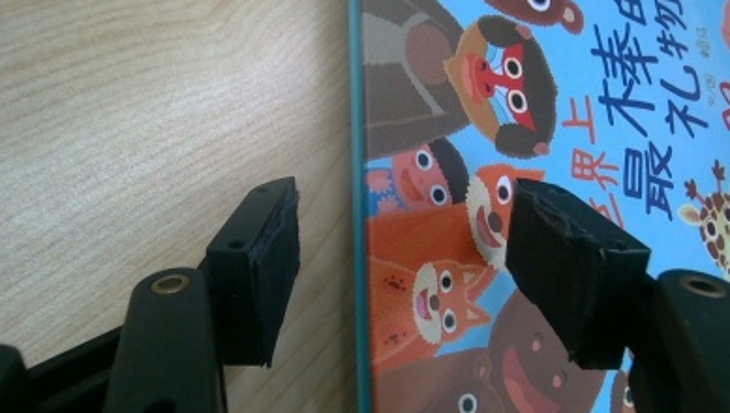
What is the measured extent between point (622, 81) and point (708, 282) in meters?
0.13

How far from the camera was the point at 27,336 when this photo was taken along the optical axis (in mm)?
84

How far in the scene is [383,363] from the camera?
9.3cm

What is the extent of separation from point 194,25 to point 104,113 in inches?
1.32

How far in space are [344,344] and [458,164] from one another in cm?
5.8

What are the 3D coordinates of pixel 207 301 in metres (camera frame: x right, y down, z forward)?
(-0.024, 0.014, 0.061)

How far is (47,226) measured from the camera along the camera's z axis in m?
0.09

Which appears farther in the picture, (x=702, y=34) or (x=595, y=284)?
(x=702, y=34)

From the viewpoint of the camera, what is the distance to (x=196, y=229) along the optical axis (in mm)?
101

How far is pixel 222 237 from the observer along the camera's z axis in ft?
0.23

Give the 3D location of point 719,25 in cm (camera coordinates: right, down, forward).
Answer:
(17.1, -8.7, 19.5)

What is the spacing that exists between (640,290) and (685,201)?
0.13m

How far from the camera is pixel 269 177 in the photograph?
0.364 feet

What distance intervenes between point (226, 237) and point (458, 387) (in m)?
0.07

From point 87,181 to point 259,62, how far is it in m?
0.05

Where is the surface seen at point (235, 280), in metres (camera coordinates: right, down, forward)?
(-0.021, 0.012, 0.066)

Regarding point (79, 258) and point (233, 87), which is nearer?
point (79, 258)

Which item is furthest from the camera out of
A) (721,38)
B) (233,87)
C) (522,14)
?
(721,38)

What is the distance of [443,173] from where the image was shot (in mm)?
109

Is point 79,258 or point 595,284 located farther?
point 79,258

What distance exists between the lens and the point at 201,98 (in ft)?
0.35

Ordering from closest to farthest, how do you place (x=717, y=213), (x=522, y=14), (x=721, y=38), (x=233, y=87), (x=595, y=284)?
(x=595, y=284) → (x=233, y=87) → (x=522, y=14) → (x=717, y=213) → (x=721, y=38)

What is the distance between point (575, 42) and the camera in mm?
154
